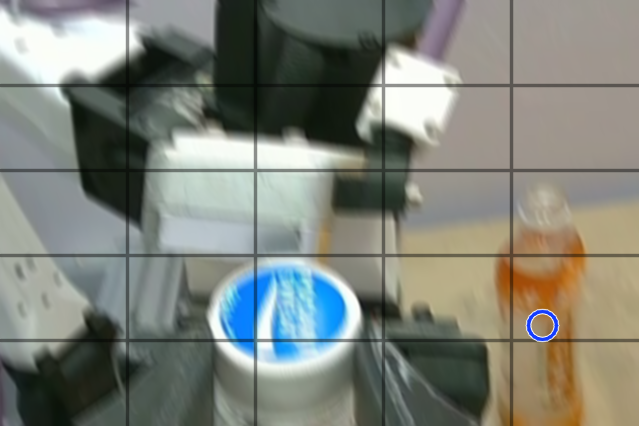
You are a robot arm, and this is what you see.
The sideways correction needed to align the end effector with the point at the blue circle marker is 166 mm right.
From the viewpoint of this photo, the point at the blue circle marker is 508 mm away.
